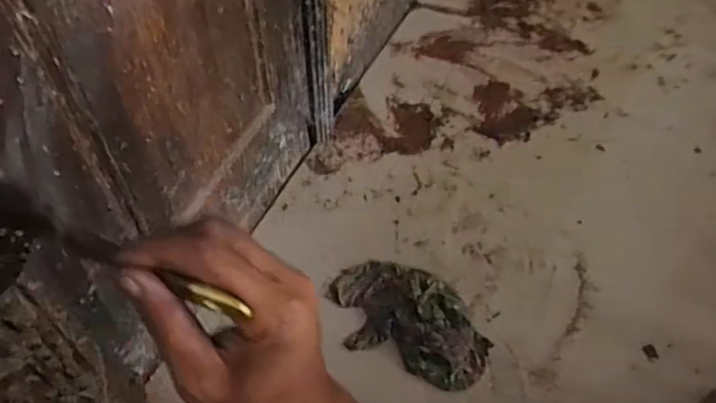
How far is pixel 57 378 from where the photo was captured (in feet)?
1.67

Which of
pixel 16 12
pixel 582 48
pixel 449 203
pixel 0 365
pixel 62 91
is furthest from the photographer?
pixel 582 48

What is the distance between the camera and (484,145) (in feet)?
3.84

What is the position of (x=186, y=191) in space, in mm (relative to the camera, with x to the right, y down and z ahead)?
(-235, -13, 821)

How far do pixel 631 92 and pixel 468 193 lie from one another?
41.0 centimetres

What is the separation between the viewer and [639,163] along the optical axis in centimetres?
118.8

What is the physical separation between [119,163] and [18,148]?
0.14 meters

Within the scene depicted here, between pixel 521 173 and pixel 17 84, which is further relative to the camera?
pixel 521 173

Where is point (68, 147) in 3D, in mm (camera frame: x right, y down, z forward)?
(-292, -54, 593)

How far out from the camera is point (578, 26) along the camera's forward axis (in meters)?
1.38

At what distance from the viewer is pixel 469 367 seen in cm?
92.4

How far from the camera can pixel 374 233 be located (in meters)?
1.08

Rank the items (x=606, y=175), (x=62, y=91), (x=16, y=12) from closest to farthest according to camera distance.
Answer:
(x=16, y=12)
(x=62, y=91)
(x=606, y=175)

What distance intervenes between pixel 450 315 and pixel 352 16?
573mm

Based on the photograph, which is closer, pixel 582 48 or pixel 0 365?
pixel 0 365

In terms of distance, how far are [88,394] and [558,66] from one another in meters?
1.09

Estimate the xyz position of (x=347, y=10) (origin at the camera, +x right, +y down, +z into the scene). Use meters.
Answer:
(-0.020, -0.347, 1.108)

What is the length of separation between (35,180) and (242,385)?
0.39 meters

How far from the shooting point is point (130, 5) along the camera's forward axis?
23.25 inches

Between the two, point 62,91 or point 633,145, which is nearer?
point 62,91

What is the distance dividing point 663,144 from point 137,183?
0.95 meters

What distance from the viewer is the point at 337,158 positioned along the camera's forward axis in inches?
45.81

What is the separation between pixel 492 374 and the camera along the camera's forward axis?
919 millimetres
